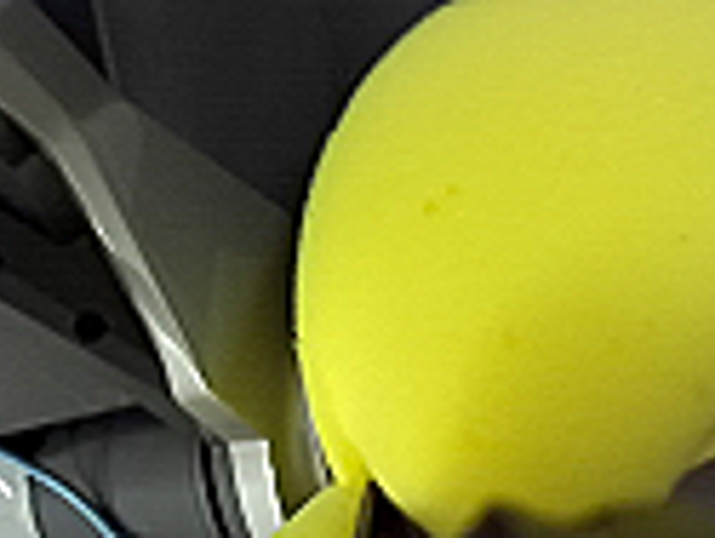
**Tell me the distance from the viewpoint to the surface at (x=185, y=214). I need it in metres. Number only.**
0.155

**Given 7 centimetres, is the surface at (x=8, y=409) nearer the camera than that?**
No.

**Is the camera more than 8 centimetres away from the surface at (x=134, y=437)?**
Yes.

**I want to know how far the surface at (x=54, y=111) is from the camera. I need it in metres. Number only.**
0.142

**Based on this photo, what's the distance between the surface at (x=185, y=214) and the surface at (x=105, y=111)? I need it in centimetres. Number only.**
3.9

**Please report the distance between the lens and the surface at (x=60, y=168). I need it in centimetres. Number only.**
14.4

